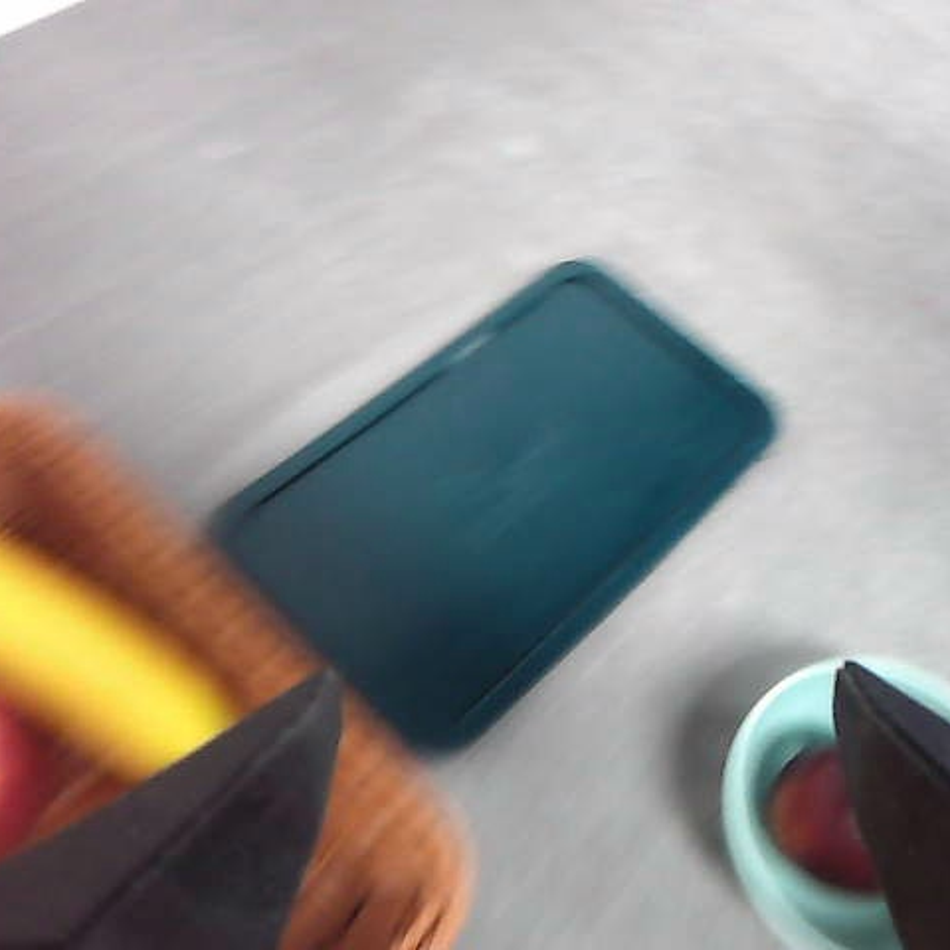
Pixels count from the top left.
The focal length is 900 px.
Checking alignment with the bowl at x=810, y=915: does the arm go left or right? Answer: Right.
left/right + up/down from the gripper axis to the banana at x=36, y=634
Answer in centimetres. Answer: 21.0cm left, 10.4cm down.
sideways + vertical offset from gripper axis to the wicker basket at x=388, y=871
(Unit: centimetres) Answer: 7.7cm left, 18.6cm down.
